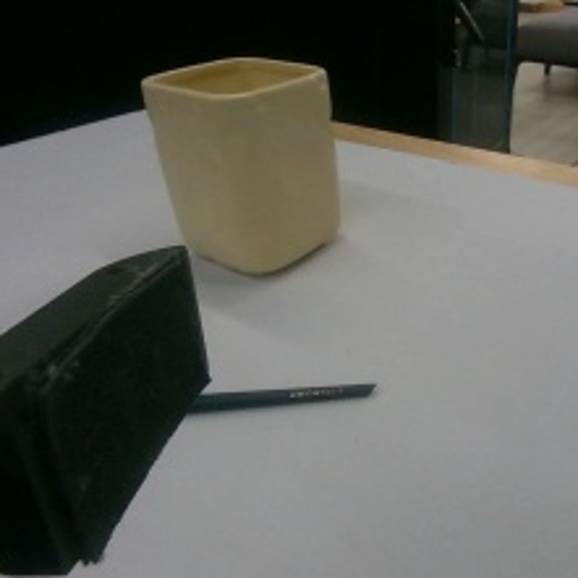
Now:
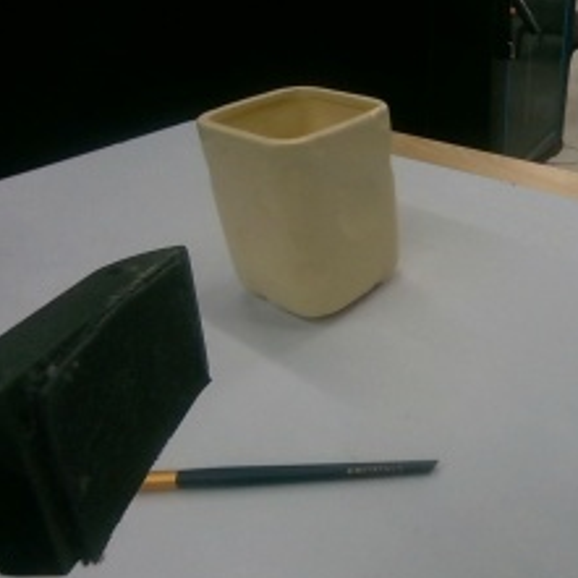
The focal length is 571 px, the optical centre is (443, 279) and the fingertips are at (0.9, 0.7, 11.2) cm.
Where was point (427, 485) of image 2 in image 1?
[365, 406]
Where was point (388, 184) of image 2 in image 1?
[328, 148]
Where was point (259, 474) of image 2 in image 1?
[206, 401]
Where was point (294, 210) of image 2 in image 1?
[237, 163]
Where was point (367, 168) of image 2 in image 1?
[308, 128]
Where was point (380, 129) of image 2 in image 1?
[319, 91]
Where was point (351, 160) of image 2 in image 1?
[292, 118]
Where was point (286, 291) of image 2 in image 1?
[231, 250]
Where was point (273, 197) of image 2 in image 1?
[216, 150]
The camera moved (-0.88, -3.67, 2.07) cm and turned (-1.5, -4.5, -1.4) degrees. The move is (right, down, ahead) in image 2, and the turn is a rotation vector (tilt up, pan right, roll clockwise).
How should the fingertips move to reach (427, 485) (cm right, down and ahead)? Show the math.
In image 1: (365, 406)
Lens distortion: small
Without the rotation = (365, 406) rotated by (1.5, 4.5, 1.4) degrees = (408, 388)
Disparity in y = 388 - 485 = -97 px
Pixels from centre = 388 - 279 = 109 px
Depth = (focal length × move down - pixels from centre × move ahead) / disparity = (571 × (-3.67) - 109 × 2.07) / (-97) = (-2095.57 - 225.63) / (-97) = -2321.2 / (-97) = 23.9 cm
Right of the camera = (x - centre x) × depth / focal length = (427 - 443) × 23.9 / 571 = -0.7 cm
Down from the camera = (y - centre y) × depth / focal length = (485 - 279) × 23.9 / 571 = 8.6 cm
From the fingertips = (right, down, depth) - fingertips = (-0.7, 8.6, 23.9) - (0.9, 0.7, 11.2) = (-1.6, 7.9, 12.7) cm
Between the fingers? no
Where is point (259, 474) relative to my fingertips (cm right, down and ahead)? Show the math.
In image 1: (206, 401)
Lens distortion: small
Without the rotation = (206, 401) rotated by (1.5, 4.5, 1.4) degrees = (255, 377)
Disparity in y = 377 - 474 = -97 px
Pixels from centre = 377 - 279 = 98 px
Depth = (focal length × move down - pixels from centre × move ahead) / disparity = (571 × (-3.67) - 98 × 2.07) / (-97) = (-2095.57 - 202.86) / (-97) = -2298.43 / (-97) = 23.7 cm
Right of the camera = (x - centre x) × depth / focal length = (259 - 443) × 23.7 / 571 = -7.6 cm
Down from the camera = (y - centre y) × depth / focal length = (474 - 279) × 23.7 / 571 = 8.1 cm
From the fingertips = (right, down, depth) - fingertips = (-7.6, 8.1, 23.7) - (0.9, 0.7, 11.2) = (-8.5, 7.4, 12.5) cm
Between the fingers? no
